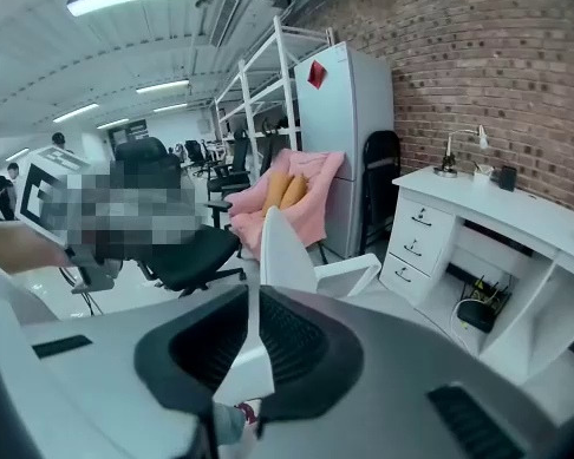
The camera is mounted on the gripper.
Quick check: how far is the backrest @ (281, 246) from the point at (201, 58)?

about 14.4 feet

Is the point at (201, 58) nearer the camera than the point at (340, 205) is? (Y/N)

N

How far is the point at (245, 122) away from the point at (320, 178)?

about 11.2 feet

